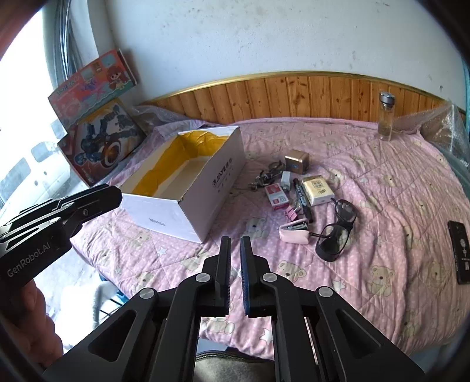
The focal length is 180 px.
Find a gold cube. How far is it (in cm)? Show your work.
Location: (297, 163)
Endpoints: (294, 173), (299, 150)
Apparent span = √((299 - 294)² + (173 - 150)²) = 24 px
True span ≈ 6.1 cm
Distance from the camera = focal length × true span / apparent span = 180 × 6.1 / 24 = 45.8 cm
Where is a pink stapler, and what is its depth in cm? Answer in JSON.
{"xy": [295, 235], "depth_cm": 30.2}
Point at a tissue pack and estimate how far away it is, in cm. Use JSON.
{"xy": [319, 191], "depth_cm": 35.9}
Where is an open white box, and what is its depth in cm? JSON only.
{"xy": [164, 214], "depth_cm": 33.5}
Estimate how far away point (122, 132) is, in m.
0.821
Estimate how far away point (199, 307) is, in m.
0.065
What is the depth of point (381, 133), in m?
0.500
